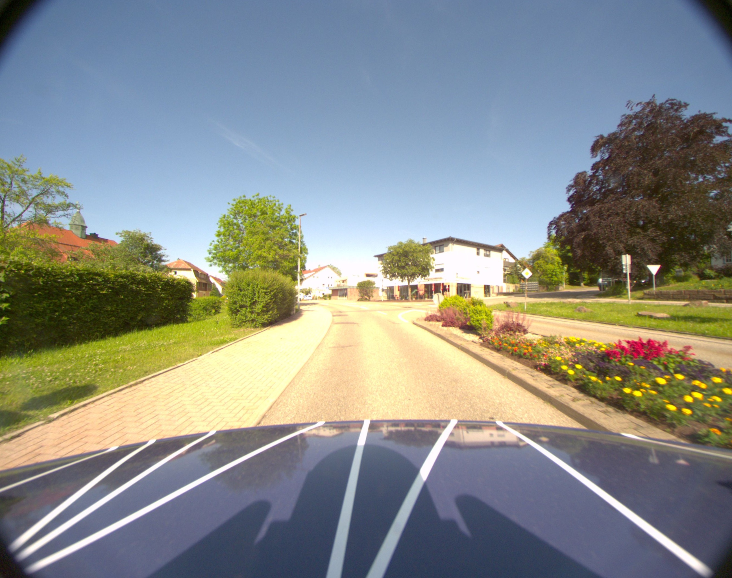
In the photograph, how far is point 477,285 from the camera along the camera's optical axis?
40.3 metres

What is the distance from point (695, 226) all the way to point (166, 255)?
42914 millimetres

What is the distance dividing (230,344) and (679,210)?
3096 cm

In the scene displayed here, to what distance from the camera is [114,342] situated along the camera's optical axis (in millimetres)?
7780

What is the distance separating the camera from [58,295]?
6.69 m

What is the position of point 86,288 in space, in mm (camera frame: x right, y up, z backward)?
(-8130, 86, -7439)

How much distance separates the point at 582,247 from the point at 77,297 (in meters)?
32.2

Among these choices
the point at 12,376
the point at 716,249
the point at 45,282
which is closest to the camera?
the point at 12,376

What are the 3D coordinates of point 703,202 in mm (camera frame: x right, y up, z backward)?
(24865, 6609, -19032)

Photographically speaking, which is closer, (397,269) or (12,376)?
(12,376)

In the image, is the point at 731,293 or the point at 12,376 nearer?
the point at 12,376

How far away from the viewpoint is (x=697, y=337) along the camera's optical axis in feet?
24.3

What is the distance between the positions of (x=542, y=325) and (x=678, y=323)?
3.89 m

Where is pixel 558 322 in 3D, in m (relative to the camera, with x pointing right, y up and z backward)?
(8.69, -1.39, -11.69)

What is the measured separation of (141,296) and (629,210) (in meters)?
32.3

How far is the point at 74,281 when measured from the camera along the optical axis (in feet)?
23.4

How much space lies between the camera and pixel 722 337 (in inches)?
279

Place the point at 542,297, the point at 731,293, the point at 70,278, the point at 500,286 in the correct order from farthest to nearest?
the point at 500,286, the point at 542,297, the point at 731,293, the point at 70,278

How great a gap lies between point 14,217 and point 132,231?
13.4 m

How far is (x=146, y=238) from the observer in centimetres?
2184

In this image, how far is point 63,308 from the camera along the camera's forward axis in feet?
22.3

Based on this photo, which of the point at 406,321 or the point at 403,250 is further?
the point at 403,250

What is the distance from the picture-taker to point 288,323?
11809mm
